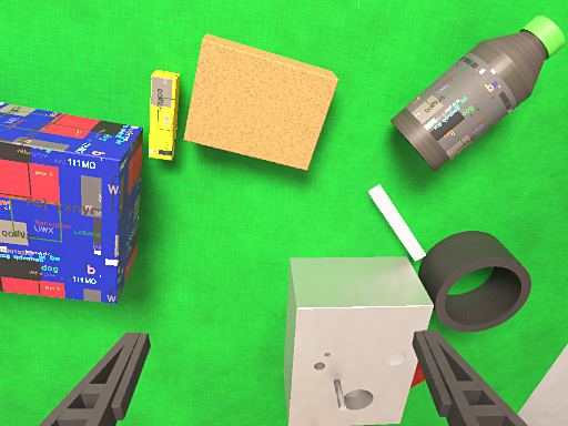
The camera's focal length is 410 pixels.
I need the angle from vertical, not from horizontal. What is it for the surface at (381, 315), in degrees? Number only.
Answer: 90
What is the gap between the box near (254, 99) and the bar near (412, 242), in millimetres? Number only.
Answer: 74
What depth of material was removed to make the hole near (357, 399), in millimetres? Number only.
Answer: 15
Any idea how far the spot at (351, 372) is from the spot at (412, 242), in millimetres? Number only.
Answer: 143
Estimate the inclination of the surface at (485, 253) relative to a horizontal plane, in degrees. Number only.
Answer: 89
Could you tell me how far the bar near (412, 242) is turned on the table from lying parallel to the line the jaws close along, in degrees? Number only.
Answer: 55
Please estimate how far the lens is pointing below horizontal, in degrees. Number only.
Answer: 60
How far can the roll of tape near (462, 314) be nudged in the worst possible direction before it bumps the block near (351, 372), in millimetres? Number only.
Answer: 16
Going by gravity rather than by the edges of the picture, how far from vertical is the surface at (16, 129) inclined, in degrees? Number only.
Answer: 0
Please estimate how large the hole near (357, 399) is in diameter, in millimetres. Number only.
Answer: 33
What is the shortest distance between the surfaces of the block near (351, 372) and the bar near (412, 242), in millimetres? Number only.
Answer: 5
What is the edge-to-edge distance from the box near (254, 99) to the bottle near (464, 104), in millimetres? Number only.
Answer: 54
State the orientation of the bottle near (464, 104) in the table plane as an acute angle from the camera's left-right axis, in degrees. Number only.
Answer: 44
